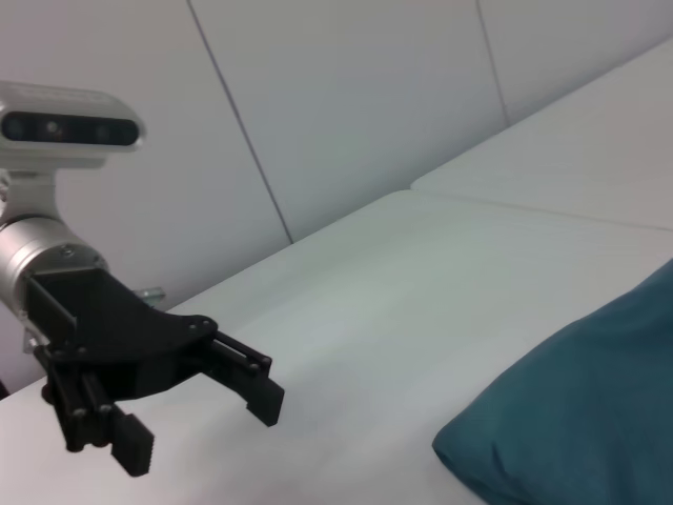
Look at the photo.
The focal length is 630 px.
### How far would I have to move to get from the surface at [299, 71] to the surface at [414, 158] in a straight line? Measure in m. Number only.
0.213

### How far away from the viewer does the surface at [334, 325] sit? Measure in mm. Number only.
586

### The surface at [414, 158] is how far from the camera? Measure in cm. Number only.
94.4

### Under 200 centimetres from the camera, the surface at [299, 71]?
yes

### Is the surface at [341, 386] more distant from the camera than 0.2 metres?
yes

